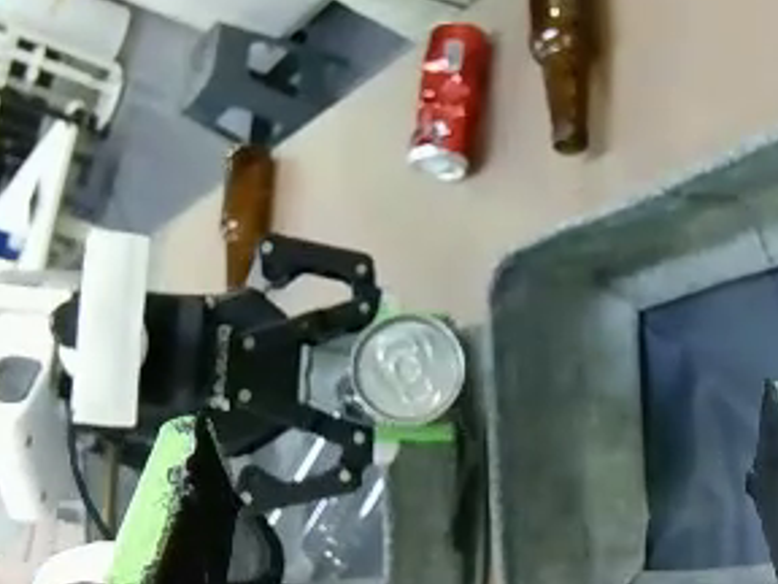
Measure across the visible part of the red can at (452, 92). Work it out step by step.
Actual size: about 13.2 cm
Endpoints: (440, 179), (462, 24)
Apparent size = sqrt((462 - 440)^2 + (179 - 24)^2) = 157 px
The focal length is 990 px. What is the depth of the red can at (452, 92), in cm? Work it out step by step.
Depth = focal length * actual size / apparent size = 990 * 13.2 / 157 = 83.2 cm
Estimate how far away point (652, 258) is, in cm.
57.1
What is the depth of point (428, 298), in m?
0.814
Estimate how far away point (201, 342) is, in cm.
42.5
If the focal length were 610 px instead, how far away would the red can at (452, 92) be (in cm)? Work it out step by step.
Depth = focal length * actual size / apparent size = 610 * 13.2 / 157 = 51.3 cm
